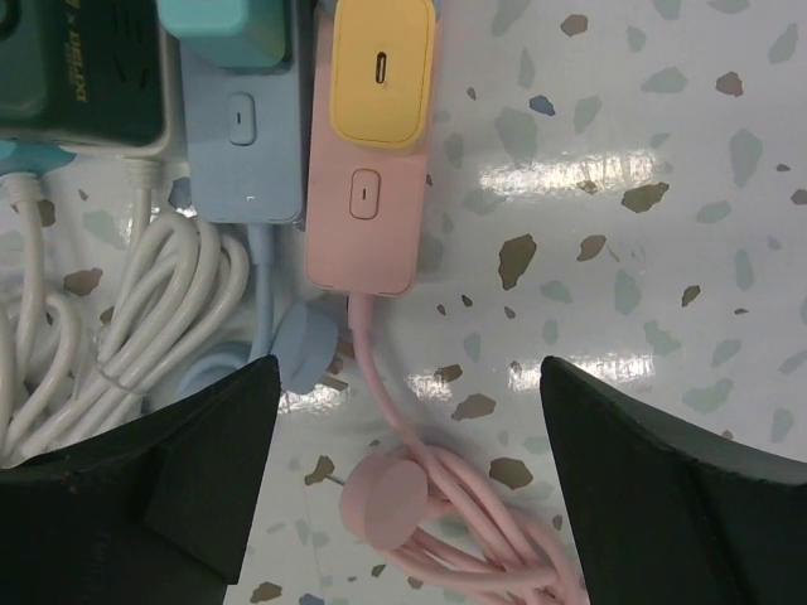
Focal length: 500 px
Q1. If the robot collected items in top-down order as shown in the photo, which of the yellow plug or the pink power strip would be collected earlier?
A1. the yellow plug

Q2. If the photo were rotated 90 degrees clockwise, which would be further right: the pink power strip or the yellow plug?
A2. the yellow plug

